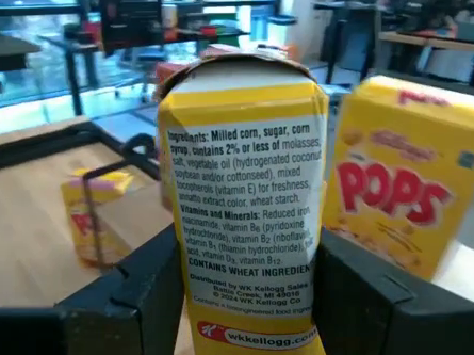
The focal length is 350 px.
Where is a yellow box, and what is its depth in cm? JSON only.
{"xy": [243, 107], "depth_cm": 7.4}
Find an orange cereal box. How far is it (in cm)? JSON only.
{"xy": [425, 136], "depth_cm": 16.6}
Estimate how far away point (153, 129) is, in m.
3.027
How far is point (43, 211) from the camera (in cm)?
53.9
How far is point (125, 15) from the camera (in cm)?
227.7
